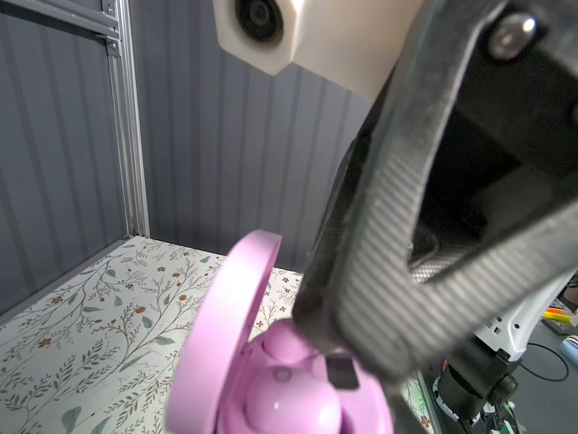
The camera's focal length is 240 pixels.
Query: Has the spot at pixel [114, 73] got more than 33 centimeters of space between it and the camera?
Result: Yes.
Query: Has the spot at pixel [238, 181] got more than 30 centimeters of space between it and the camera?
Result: Yes.
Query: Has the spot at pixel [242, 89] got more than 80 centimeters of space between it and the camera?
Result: No.
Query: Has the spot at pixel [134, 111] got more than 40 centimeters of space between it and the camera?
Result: Yes.
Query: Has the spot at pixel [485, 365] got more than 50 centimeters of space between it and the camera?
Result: No.
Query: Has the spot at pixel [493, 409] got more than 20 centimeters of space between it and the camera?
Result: Yes.
